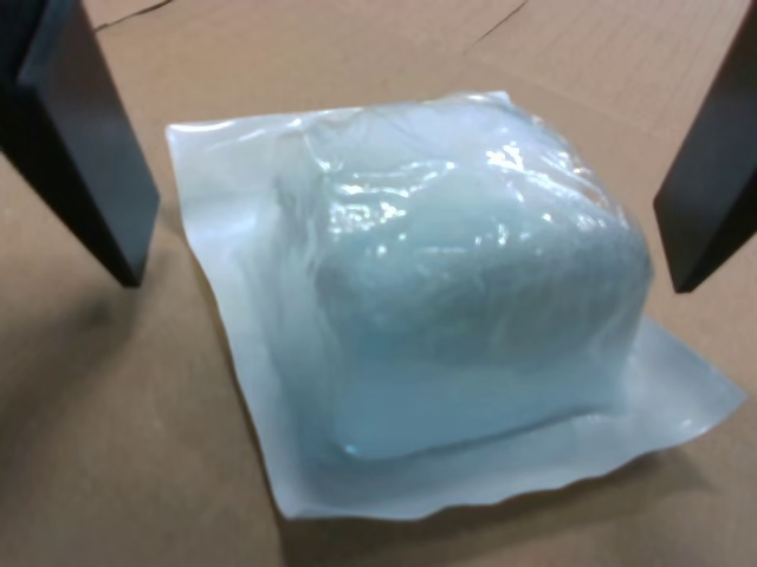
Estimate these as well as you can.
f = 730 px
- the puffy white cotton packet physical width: 6.3 cm
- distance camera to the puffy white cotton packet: 9.1 cm
